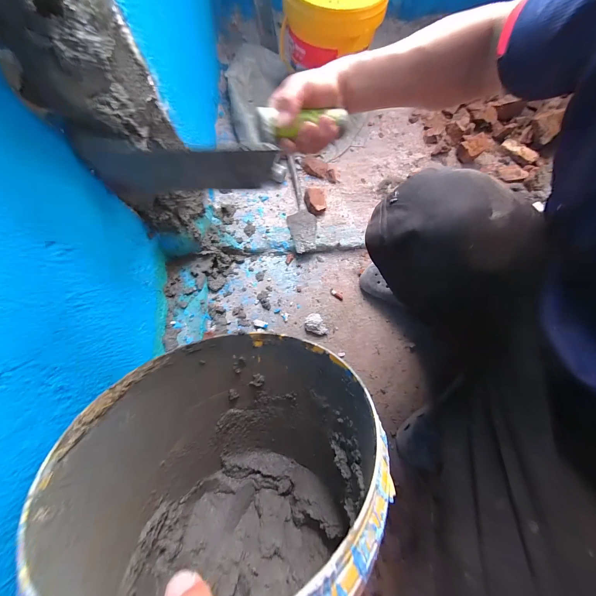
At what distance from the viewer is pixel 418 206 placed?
0.754ft

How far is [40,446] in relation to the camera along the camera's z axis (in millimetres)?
278

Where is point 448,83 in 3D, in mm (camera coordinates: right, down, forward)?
(199, -283, 343)

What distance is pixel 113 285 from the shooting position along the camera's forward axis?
16.19 inches

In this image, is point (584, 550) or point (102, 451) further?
point (102, 451)

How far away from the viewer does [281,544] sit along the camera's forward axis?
41.8 centimetres

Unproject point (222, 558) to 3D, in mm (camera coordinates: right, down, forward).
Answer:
(-114, 394, 393)

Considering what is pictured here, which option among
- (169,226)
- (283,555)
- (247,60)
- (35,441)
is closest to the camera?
(35,441)

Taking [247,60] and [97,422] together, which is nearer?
[97,422]

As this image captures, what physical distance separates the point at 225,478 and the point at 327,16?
981 mm

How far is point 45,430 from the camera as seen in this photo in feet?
0.939

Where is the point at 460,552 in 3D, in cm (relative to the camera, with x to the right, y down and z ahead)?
(13.7, 21.4, 21.8)

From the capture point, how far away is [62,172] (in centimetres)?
31.9

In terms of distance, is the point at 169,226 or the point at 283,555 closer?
the point at 283,555

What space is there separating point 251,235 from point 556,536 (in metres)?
0.674

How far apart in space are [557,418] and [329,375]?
0.795 feet

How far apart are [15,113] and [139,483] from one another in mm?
457

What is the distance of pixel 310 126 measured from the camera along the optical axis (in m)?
0.319

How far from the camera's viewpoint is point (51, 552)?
21.0 cm

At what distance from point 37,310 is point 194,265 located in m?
0.354

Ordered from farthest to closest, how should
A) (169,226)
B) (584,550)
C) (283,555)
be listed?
(169,226) → (283,555) → (584,550)

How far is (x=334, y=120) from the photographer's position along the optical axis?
33.2 cm

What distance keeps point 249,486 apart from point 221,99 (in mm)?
1014
